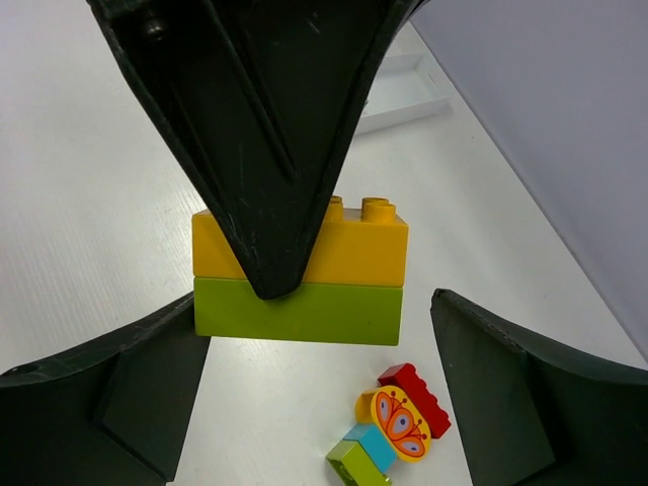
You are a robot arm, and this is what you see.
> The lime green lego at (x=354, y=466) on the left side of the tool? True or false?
false
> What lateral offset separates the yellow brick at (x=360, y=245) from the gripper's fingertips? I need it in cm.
right 1.2
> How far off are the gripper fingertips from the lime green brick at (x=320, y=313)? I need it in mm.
29
